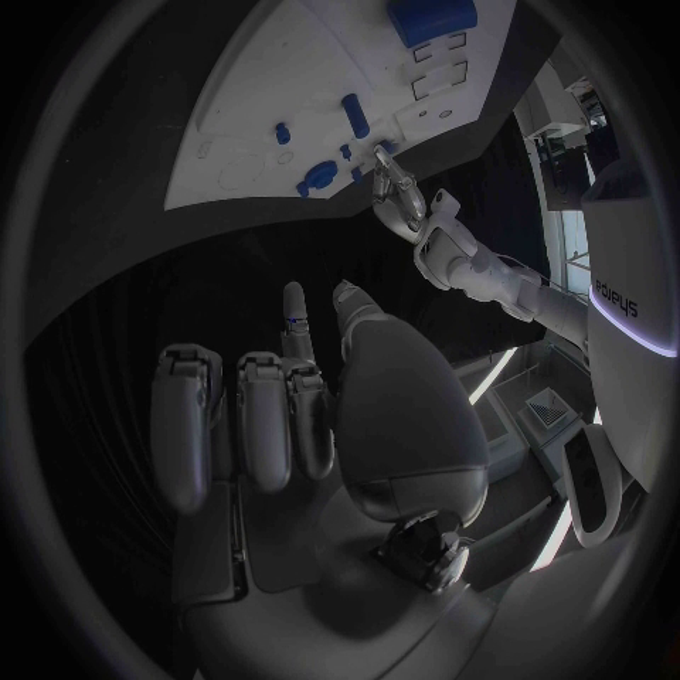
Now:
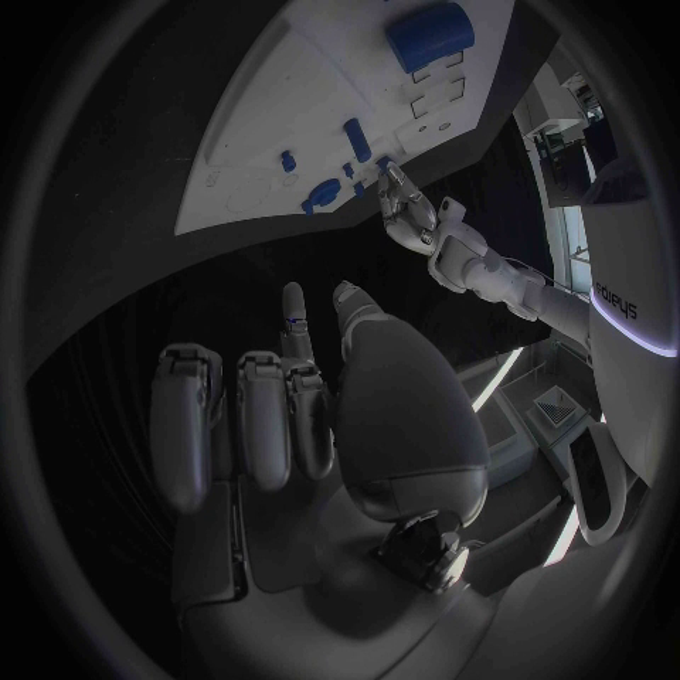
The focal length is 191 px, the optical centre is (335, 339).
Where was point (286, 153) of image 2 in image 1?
[281, 125]
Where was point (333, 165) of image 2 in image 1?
[330, 144]
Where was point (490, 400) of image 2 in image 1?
[482, 399]
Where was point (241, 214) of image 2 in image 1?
[234, 192]
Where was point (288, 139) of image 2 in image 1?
[283, 111]
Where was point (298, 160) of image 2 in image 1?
[292, 133]
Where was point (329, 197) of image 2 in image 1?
[325, 180]
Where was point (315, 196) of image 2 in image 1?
[311, 177]
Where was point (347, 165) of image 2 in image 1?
[345, 146]
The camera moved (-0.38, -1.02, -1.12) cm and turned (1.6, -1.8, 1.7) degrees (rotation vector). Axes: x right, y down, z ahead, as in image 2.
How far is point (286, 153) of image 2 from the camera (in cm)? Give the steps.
In image 1: (281, 125)
Lens distortion: too large to triangulate
Depth ≈ 15.2 cm
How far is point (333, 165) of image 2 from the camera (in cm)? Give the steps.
In image 1: (330, 144)
Lens distortion: too large to triangulate
Depth ≈ 24.6 cm
